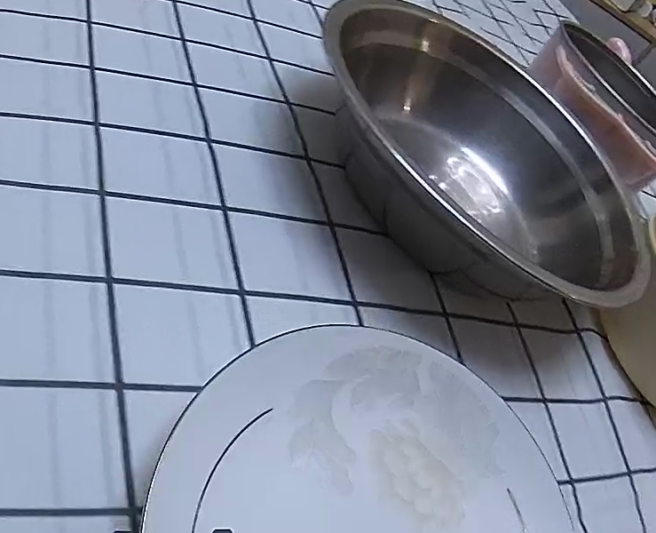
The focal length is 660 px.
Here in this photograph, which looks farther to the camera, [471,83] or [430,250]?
[471,83]

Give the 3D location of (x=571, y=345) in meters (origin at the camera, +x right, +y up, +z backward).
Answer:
(0.123, -0.034, -0.317)

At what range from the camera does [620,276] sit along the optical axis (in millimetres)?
288

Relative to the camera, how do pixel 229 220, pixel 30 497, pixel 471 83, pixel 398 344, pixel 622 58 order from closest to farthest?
pixel 30 497 < pixel 398 344 < pixel 229 220 < pixel 471 83 < pixel 622 58

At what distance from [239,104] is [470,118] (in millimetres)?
135

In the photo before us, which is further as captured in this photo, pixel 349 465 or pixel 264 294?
pixel 264 294

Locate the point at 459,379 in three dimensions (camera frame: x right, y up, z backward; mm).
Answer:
(45, -37, -221)

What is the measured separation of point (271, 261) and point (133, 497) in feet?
0.35

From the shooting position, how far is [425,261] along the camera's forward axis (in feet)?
0.91

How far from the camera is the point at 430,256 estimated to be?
0.27 meters

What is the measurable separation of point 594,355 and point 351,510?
7.54 inches

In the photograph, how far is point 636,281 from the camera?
281mm

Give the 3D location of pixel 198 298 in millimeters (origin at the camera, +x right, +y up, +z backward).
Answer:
(-42, -10, -216)

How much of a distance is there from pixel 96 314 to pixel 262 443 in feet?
0.21

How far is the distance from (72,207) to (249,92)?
0.12 m

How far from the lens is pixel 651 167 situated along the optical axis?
0.37 metres

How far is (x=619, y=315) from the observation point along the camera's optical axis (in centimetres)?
32.2

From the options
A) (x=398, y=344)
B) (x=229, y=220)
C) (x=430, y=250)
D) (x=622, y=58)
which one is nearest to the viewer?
(x=398, y=344)

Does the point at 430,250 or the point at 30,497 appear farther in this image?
the point at 430,250

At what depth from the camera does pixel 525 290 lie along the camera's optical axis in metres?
0.26

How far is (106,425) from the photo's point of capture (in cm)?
17.3

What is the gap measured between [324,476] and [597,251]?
20.5 centimetres

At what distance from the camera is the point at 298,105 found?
1.038 feet
